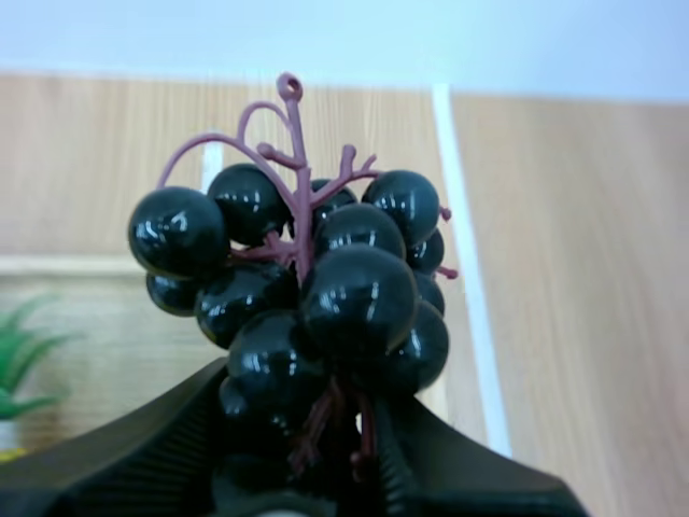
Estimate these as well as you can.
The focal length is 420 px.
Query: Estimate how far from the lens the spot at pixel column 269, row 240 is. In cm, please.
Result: 10.7 centimeters
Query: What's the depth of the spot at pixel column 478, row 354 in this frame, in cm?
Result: 27.1 centimeters
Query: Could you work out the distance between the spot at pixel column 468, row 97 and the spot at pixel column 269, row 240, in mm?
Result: 319 millimeters
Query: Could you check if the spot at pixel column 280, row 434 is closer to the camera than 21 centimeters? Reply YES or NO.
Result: YES
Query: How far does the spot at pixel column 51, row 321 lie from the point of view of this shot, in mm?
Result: 245 millimeters
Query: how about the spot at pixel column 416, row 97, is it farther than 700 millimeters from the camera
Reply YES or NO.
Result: NO
